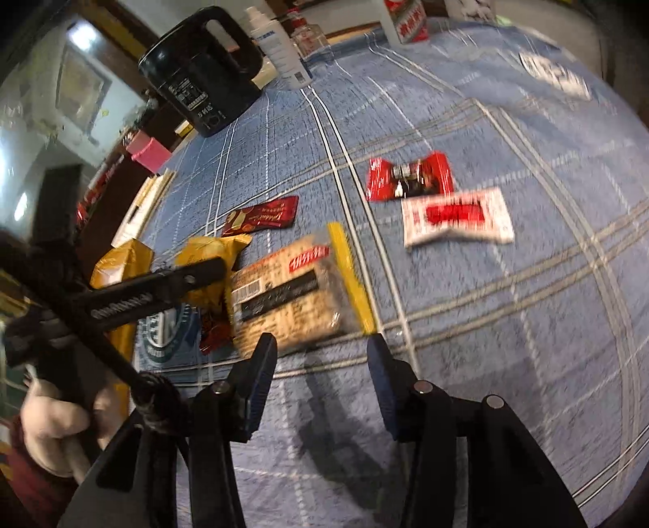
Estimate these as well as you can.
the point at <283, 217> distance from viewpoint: 20.3 cm
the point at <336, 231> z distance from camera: 17.1 cm
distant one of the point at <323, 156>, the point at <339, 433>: the point at <323, 156>
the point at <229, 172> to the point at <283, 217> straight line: 14.9 cm
